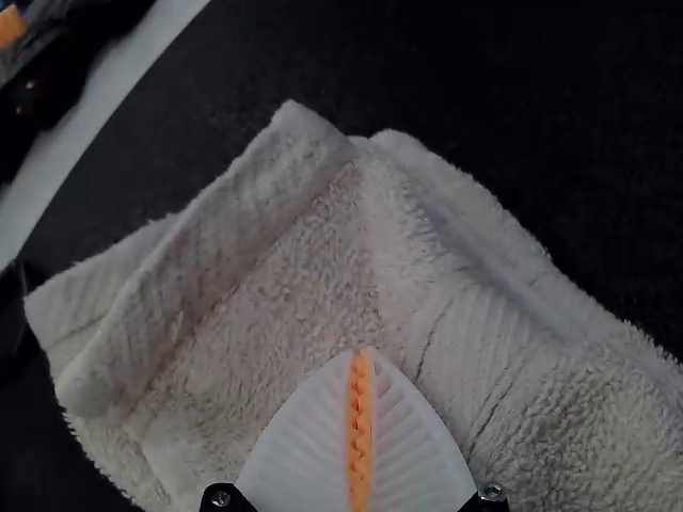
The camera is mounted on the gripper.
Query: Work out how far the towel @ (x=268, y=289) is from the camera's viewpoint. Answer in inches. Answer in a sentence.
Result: The towel @ (x=268, y=289) is at a depth of 5.5 in.
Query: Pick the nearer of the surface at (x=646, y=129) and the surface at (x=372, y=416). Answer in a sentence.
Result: In this photo, of the surface at (x=646, y=129) and the surface at (x=372, y=416), the one closer to the camera is the surface at (x=372, y=416).
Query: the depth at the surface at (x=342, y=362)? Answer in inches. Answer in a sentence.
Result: Looking through the camera, the surface at (x=342, y=362) is about 4.6 in away.
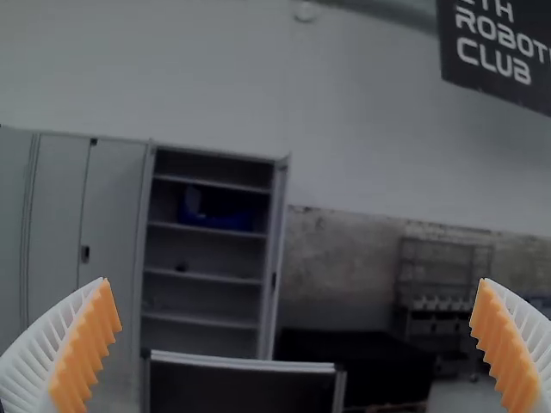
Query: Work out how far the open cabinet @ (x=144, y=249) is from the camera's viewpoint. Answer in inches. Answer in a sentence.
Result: The open cabinet @ (x=144, y=249) is at a depth of 131.5 in.
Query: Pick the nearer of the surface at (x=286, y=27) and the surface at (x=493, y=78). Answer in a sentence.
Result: In this photo, of the surface at (x=286, y=27) and the surface at (x=493, y=78), the one closer to the camera is the surface at (x=493, y=78).
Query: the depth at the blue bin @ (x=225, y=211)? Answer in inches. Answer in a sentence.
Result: Looking through the camera, the blue bin @ (x=225, y=211) is about 150.9 in away.
